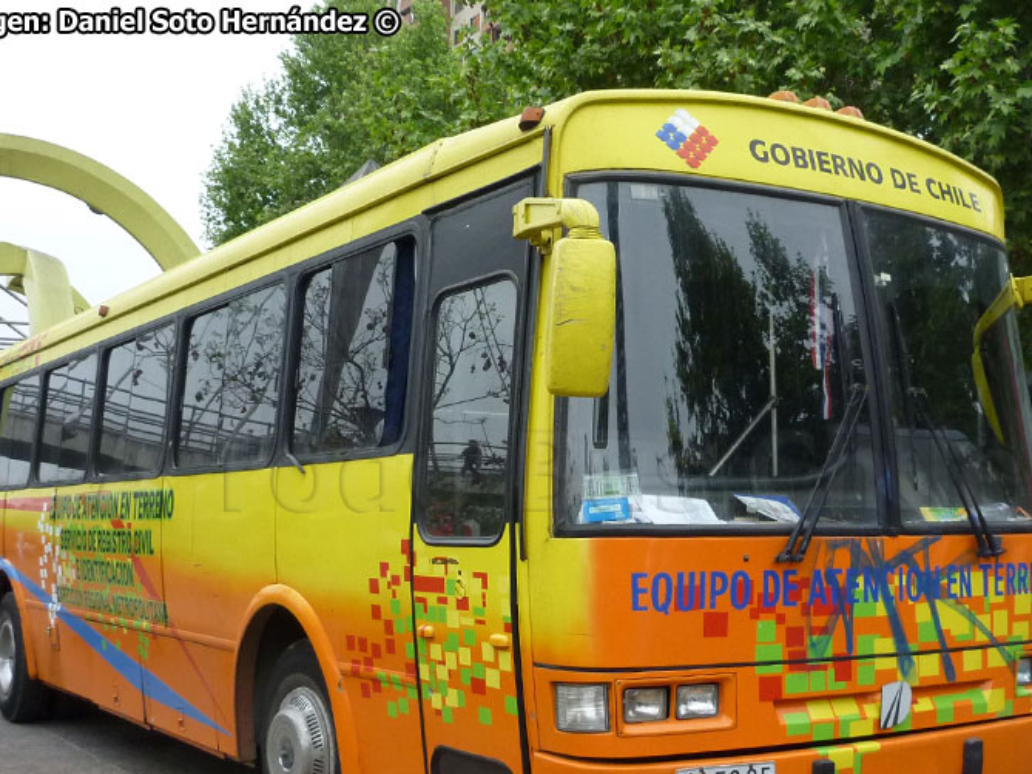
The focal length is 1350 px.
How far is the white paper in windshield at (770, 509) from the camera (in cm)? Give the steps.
Edge pixels: (737, 501), (797, 508)
Real size ~ 20.3 cm
Apparent size = sqrt((797 - 737)**2 + (508 - 501)**2) = 60 px
Distance from the camera = focal length * real size / apparent size = 1350 * 20.3 / 60 = 456.8 cm
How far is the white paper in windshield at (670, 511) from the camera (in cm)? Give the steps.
Edge pixels: (632, 517), (723, 522)
Real size ~ 29.4 cm
Apparent size = sqrt((723 - 632)**2 + (522 - 517)**2) = 91 px
Distance from the camera = focal length * real size / apparent size = 1350 * 29.4 / 91 = 436.2 cm
